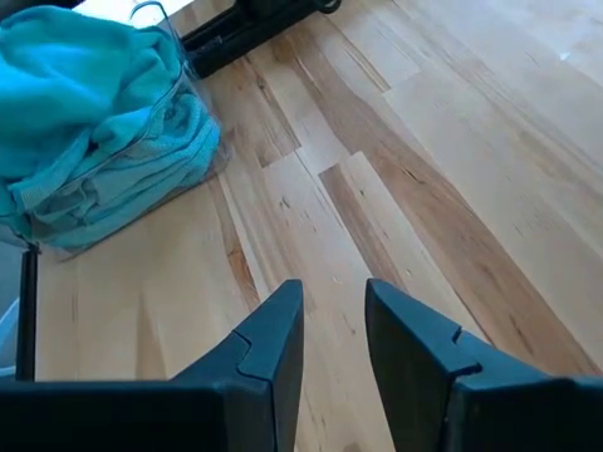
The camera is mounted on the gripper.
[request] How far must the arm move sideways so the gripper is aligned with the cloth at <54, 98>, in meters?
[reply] left 0.205 m
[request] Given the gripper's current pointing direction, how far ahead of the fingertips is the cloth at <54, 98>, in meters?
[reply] 0.237 m
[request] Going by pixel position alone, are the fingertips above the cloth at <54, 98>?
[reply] no
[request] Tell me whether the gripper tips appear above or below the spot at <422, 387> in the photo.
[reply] above
